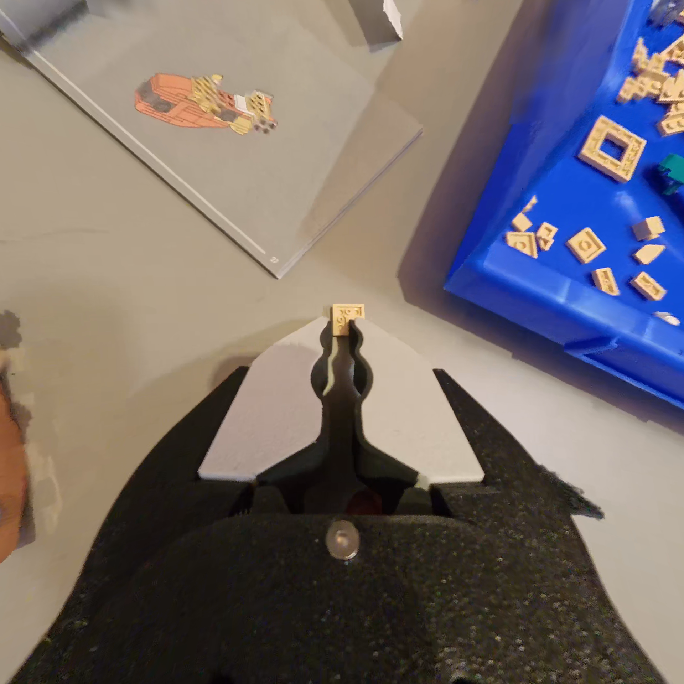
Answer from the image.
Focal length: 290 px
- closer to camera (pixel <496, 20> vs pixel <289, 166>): pixel <289, 166>
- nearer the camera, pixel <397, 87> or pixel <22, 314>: pixel <22, 314>
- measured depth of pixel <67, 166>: 151 mm
